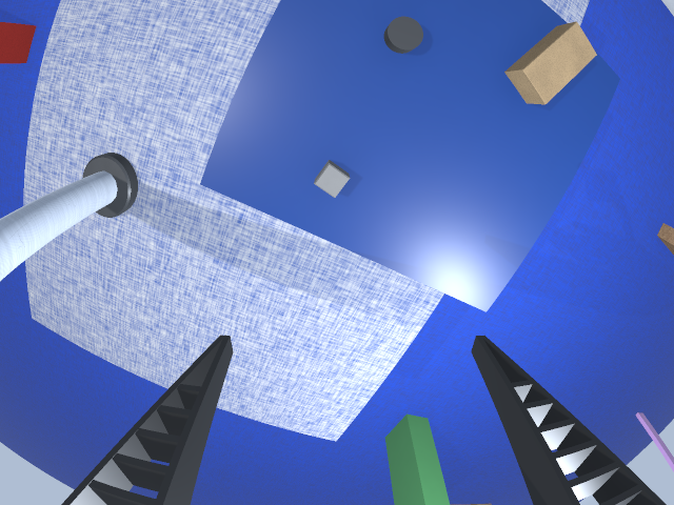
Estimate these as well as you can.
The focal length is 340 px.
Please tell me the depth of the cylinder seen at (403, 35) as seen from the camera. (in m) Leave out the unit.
0.309

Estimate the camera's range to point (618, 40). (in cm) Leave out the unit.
78.9

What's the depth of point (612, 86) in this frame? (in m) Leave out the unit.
0.340

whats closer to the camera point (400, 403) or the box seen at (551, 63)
box seen at (551, 63)

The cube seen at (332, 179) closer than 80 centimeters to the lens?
yes

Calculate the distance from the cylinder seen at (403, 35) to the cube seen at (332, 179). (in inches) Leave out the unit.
7.3

